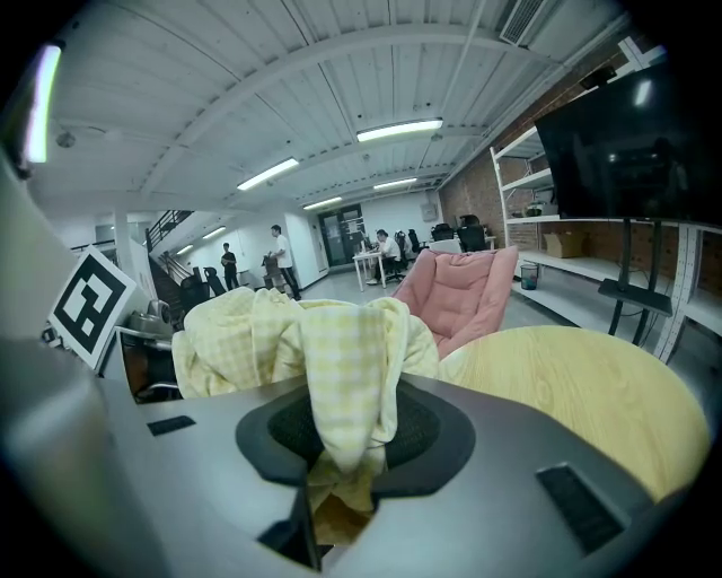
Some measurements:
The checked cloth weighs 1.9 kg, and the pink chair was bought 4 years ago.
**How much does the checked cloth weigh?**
1.9 kg

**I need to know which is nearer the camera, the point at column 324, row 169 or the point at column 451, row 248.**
The point at column 451, row 248

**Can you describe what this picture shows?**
A fisheye view from a gripper holding a yellow-and-white checked cloth in an open office, with a few people in the background.

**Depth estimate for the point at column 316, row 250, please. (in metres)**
5.47 metres

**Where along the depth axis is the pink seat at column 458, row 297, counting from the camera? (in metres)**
0.89 metres

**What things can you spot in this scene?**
A checked cloth, a pink chair, a round wooden table, a large dark screen, white shelves, a black-and-white marker, ceiling lights and some people.

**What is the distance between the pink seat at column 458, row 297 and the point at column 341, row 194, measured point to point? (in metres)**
5.02 metres

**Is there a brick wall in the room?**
Yes, there is a brick wall on the right side behind the shelves.

